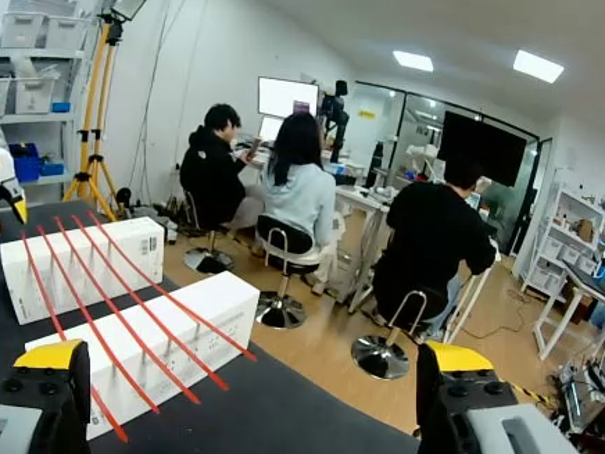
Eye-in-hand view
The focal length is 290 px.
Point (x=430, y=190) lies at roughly 125 centimetres from the camera.
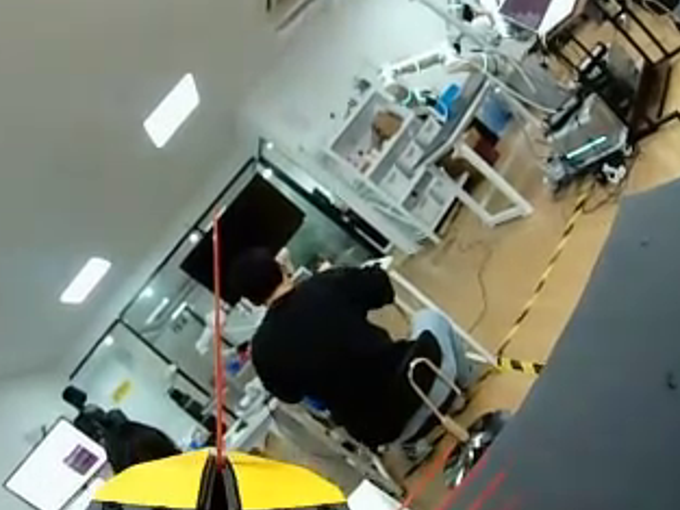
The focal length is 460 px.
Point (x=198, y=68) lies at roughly 342 centimetres from the camera.
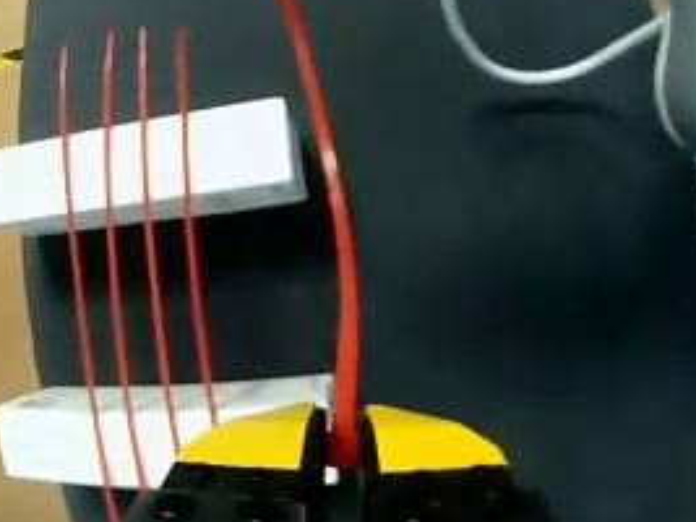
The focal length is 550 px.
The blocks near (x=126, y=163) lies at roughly 39 centimetres from the camera.
